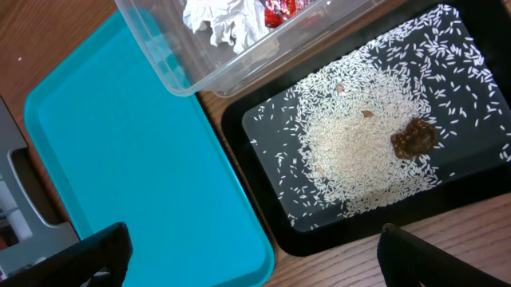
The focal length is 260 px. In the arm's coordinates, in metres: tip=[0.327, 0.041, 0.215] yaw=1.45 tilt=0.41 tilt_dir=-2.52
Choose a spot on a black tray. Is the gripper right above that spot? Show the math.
Black tray: pixel (487, 21)
Going straight down, the gripper lands at: (307, 150)
Gap right in the picture ~ 0.161 m
Gap up in the picture ~ 0.129 m
Picture right, in the arm's axes = (cos(yaw), sin(yaw)) = (cos(1.45), sin(1.45)) = (0.121, 0.993)
Picture up, in the arm's axes = (-sin(yaw), cos(yaw)) = (-0.993, 0.121)
Move = gap right * picture right + gap up * picture up = 0.161 * (0.121, 0.993) + 0.129 * (-0.993, 0.121) = (-0.109, 0.175) m
Target = tip + move = (0.327, 0.041) + (-0.109, 0.175) = (0.218, 0.216) m
Distance to move = sqrt((-0.109)**2 + 0.175**2) = 0.206 m
Lined up (within 0.02 m)? 0.206 >= 0.02, so no
